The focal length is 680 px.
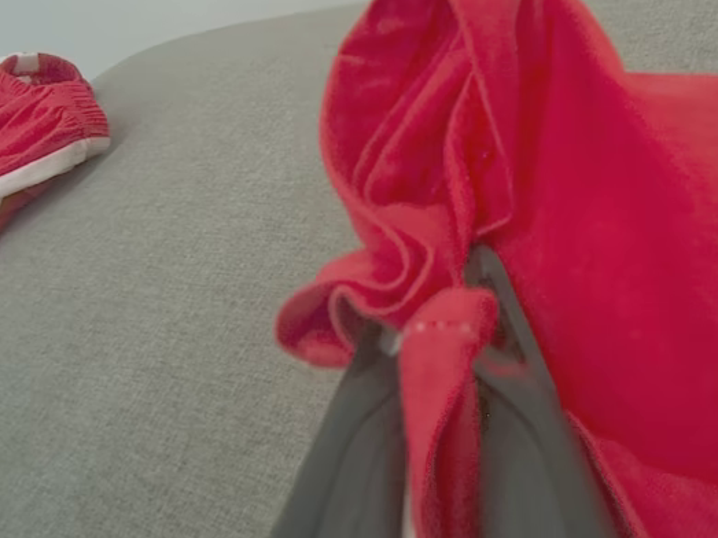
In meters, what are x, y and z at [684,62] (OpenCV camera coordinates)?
(0.113, -0.073, 0.218)

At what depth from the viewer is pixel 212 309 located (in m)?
0.251

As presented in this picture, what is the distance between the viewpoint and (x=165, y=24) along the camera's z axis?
83.3 centimetres

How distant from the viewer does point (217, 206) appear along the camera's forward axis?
0.984ft

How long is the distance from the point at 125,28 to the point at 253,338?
30.22 inches

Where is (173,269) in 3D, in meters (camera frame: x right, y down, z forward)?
(-0.072, 0.000, 0.282)

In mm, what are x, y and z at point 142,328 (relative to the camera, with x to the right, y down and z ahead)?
(-79, 22, 267)

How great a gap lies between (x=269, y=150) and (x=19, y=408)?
5.61 inches

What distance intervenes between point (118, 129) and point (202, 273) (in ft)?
0.693

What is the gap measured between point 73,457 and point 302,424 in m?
0.093

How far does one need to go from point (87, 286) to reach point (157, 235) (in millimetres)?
36

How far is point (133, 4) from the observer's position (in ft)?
2.747

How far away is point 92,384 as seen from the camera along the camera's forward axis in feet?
0.857

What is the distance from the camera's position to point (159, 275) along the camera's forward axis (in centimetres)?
28.5

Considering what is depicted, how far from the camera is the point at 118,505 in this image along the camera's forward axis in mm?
216

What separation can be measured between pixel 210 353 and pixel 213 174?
114 mm

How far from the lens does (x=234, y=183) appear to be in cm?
30.7

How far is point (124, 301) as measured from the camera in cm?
28.7
